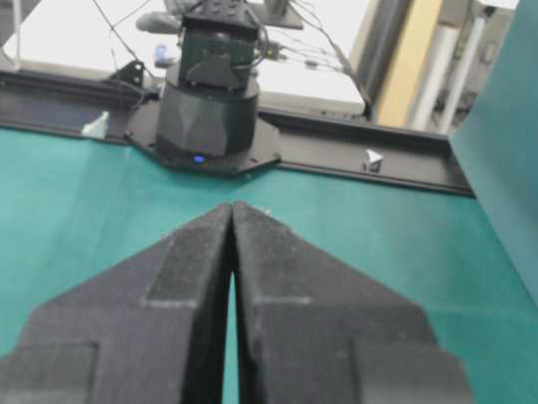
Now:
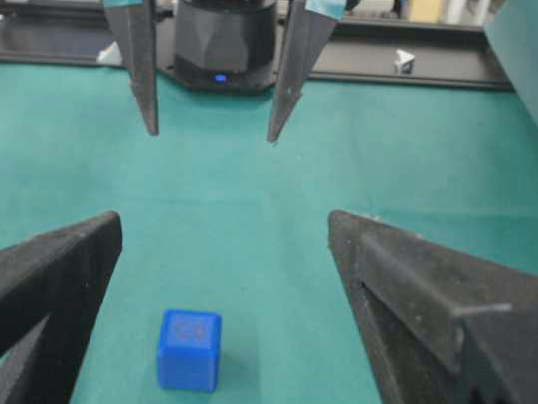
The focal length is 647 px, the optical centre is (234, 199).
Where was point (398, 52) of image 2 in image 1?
[367, 152]
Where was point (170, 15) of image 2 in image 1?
[155, 98]
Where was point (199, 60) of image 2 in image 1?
[180, 141]
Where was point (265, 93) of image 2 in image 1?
[240, 177]
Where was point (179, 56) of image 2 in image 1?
[161, 136]
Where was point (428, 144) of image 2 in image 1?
[392, 240]
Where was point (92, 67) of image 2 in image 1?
[76, 138]
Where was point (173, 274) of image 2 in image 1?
hidden
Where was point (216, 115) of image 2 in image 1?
[192, 195]
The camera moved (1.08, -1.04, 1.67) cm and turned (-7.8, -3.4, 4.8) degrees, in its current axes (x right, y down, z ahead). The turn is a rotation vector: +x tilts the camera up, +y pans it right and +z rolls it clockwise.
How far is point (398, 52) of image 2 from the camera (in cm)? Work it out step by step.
In image 1: (367, 152)
Lens distortion: small
Corrected for the turn = (367, 152) rotated by (7.8, 3.4, -4.8) degrees = (402, 48)
Parallax in x = 402 - 398 = 4 px, too small to triangulate
Depth by eye ≈ 79.8 cm
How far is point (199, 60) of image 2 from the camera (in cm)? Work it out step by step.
In image 1: (180, 141)
Lens distortion: small
Corrected for the turn = (180, 141) rotated by (7.8, 3.4, -4.8) degrees = (209, 54)
Parallax in x = 209 - 199 = 10 px
Pixels from centre = 209 - 234 = -25 px
Depth = (focal length × move right - pixels from centre × move ahead) / parallax = (647 × 1.08 - (-25) × 1.67) / 10 = (698.76 - (-41.75)) / 10 = 740.51 / 10 = 74.1 cm
